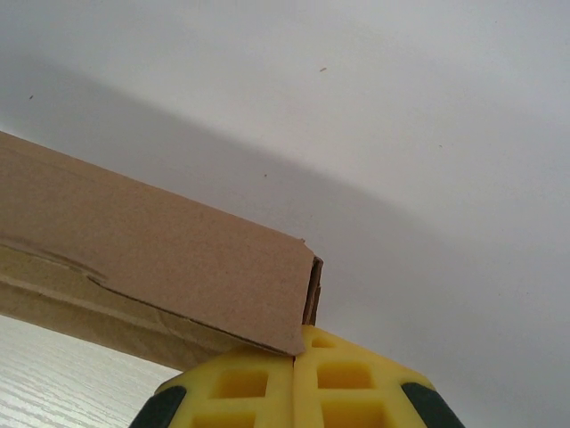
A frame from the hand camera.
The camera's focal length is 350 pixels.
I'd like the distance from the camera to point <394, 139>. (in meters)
0.232 m

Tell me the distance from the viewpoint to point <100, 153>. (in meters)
0.204 m

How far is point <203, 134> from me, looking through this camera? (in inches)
8.5 in

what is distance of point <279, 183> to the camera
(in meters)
0.214 m

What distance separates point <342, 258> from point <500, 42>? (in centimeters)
21.3 cm

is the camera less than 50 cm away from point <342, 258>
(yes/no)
yes

